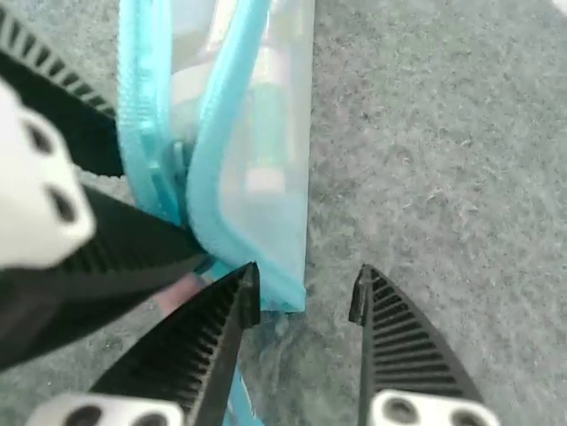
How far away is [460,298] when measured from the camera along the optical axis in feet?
0.710

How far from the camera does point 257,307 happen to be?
0.416 feet

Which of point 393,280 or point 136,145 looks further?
point 393,280

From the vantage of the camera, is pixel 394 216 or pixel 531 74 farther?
pixel 531 74

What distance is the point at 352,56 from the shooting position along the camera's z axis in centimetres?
27.0

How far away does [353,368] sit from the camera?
190mm

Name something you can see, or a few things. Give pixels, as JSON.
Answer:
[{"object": "pouch", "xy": [275, 114]}]

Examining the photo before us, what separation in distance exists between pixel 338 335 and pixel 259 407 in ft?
0.162

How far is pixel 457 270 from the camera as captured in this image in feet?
0.731

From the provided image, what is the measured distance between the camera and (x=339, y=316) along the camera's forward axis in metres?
0.199

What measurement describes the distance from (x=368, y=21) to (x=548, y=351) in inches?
9.36

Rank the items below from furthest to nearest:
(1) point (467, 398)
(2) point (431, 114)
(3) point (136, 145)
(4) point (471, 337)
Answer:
(2) point (431, 114) > (4) point (471, 337) > (3) point (136, 145) > (1) point (467, 398)

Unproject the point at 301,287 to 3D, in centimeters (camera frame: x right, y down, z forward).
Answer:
(0.4, 3.5, 18.7)

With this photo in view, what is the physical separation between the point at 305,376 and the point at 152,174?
121 mm

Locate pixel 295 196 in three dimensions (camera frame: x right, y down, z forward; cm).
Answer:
(0.2, -0.9, 21.1)

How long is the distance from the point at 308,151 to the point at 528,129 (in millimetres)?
162

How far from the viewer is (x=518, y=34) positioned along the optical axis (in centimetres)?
31.8

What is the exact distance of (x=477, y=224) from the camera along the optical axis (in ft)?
0.779
